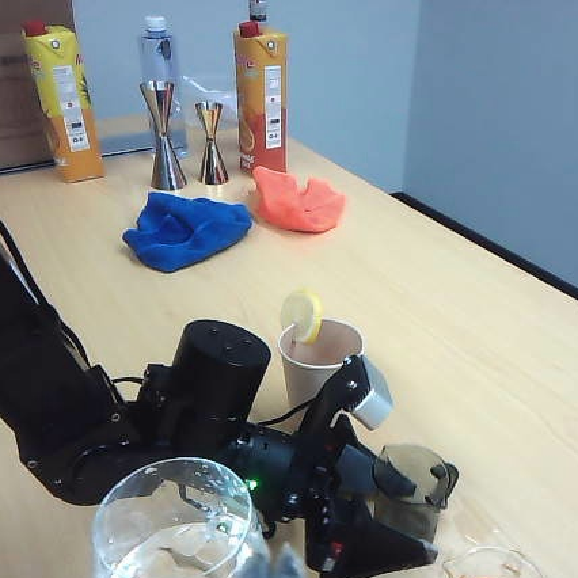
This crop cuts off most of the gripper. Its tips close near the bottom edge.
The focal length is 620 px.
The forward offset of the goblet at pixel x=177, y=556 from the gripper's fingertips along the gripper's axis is 4in.
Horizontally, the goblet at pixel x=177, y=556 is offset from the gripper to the left.
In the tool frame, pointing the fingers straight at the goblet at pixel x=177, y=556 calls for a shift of 2in left and 6in down.
